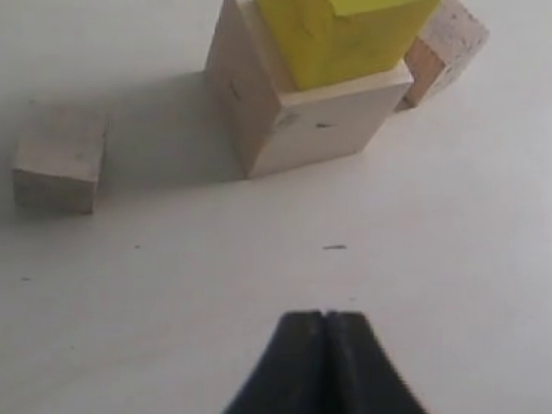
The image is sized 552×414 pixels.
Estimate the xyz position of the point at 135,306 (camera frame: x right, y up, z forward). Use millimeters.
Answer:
(-70, -50, 382)

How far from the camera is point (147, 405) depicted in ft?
1.191

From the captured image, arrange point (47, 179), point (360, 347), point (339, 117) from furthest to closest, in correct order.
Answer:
point (339, 117), point (47, 179), point (360, 347)

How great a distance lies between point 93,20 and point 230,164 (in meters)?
0.123

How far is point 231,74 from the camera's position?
410 millimetres

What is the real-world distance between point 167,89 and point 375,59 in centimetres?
13.8

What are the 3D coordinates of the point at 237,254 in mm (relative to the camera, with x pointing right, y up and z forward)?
(-21, -26, 407)

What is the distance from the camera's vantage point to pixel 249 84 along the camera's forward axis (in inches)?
15.31

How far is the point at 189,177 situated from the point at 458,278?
168mm

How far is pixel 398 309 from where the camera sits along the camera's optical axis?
417 mm

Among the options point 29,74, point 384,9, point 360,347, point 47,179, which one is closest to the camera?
point 360,347

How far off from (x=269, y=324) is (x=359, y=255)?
0.069 m

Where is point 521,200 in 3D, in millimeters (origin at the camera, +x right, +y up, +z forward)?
(159, 4, 472)

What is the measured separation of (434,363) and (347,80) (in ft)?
0.536

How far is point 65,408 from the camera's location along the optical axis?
35.4 centimetres

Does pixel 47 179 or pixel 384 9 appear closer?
pixel 384 9

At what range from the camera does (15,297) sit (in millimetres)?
370

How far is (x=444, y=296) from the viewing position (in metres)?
0.428

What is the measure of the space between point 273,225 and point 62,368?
0.433 ft

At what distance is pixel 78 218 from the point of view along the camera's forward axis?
0.394m

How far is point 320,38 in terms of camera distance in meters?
0.330

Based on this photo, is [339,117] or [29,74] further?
[29,74]

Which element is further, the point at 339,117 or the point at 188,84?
the point at 188,84
